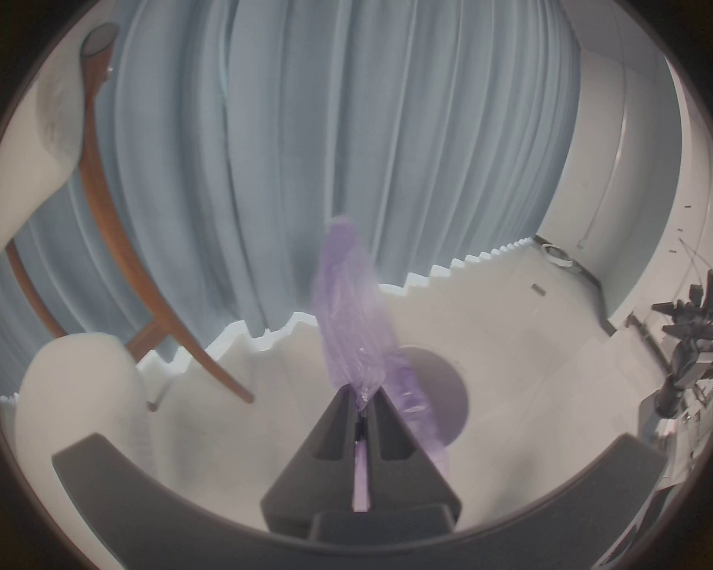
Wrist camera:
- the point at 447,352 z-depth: 26 inches
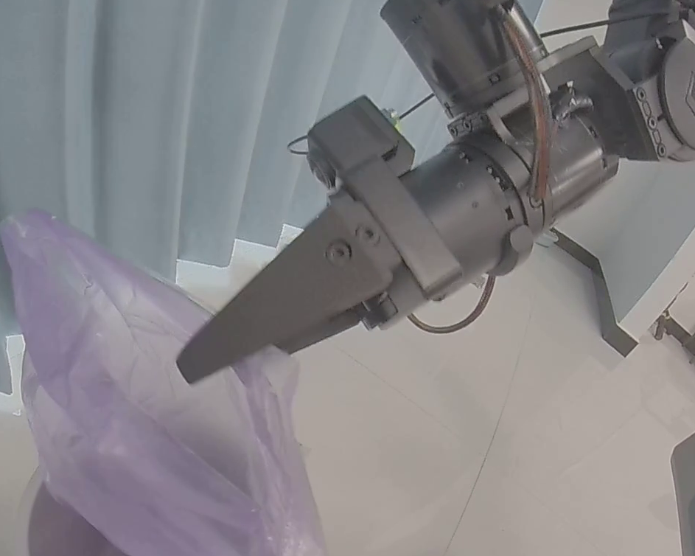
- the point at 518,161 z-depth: 6 inches
